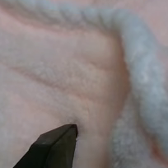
depth at pixel (35, 123) = 12.4 centimeters.
pixel (35, 18) camera range = 13.6 centimeters.
pixel (43, 156) depth (from camera) = 8.9 centimeters.
pixel (96, 164) depth = 11.5 centimeters.
point-to-point distance pixel (76, 146)–pixel (87, 5) = 5.7 centimeters.
